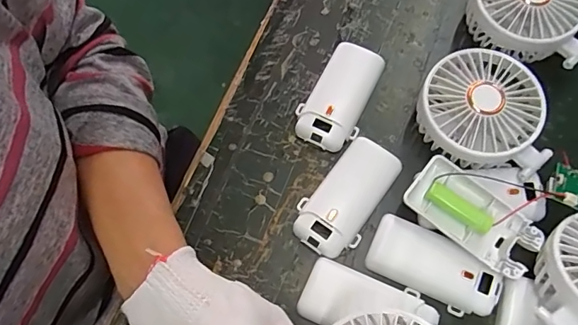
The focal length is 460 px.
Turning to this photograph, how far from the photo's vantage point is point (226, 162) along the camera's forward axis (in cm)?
36.4

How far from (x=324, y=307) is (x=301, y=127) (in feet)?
0.449

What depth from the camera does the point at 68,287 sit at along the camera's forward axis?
30.7 centimetres

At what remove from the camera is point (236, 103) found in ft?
1.256

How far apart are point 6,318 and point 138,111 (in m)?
0.149

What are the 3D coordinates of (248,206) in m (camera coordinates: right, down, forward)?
(-0.031, 0.034, 0.352)

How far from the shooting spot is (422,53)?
1.304 ft

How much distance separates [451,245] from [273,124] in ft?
0.539

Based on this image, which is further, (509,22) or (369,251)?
(509,22)

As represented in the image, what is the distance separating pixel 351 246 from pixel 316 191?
4.9cm

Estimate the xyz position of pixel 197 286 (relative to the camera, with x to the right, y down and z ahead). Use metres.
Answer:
(-0.053, 0.072, 0.267)

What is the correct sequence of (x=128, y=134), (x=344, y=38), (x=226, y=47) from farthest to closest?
(x=226, y=47) > (x=344, y=38) > (x=128, y=134)

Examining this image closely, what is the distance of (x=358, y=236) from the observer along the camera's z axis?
1.117 ft

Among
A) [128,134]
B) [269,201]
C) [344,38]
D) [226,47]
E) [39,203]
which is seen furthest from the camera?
[226,47]

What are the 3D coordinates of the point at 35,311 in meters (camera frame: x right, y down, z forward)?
(-0.155, 0.092, 0.286)

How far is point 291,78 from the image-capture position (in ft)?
1.278

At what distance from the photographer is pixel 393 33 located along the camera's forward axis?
15.92 inches

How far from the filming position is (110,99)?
0.321 m

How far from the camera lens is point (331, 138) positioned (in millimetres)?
357

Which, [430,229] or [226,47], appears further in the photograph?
[226,47]

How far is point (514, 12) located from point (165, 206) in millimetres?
309

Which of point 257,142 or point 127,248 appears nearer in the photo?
point 127,248

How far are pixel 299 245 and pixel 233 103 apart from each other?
130mm
